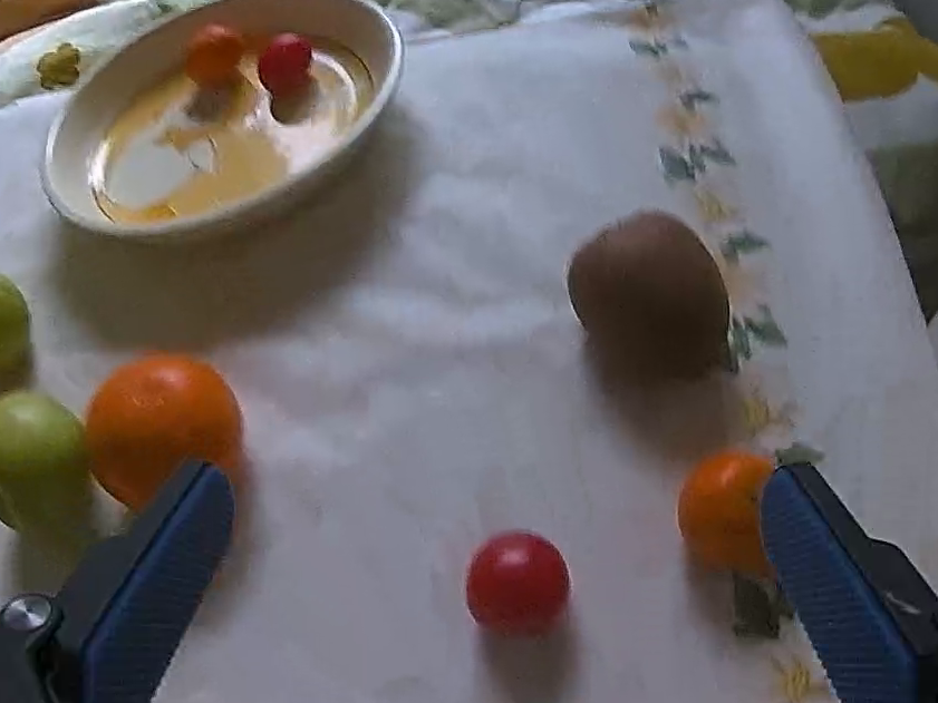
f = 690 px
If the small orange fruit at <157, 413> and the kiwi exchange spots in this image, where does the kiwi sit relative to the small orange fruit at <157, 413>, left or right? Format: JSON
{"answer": "left"}
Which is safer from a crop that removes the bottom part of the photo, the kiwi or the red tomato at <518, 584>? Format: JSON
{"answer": "the kiwi"}
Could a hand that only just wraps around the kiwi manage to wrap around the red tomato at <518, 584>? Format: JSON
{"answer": "yes"}
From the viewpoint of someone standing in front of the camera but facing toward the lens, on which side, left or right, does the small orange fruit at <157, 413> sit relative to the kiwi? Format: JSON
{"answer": "right"}
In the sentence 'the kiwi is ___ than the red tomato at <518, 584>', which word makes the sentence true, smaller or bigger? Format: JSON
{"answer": "bigger"}
